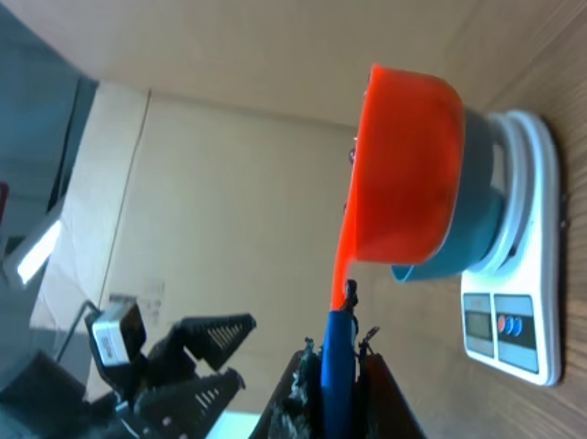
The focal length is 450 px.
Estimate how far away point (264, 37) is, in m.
0.766
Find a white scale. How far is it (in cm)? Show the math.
Pixel: (508, 283)
Endpoints: (511, 112), (511, 374)
Size in the image = 374 - 112 = 262 px
Real size ≈ 21.1 cm
Distance from the camera = focal length * real size / size in the image = 450 * 21.1 / 262 = 36.2 cm
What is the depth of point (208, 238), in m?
1.165
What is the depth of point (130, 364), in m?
0.389
